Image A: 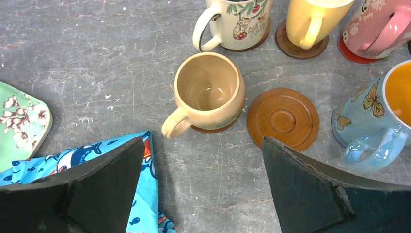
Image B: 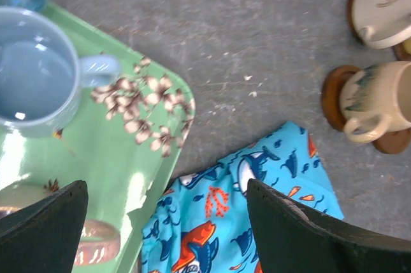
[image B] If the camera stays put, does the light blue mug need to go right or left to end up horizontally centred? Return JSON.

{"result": "right"}

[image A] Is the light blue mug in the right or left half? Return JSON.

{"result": "right"}

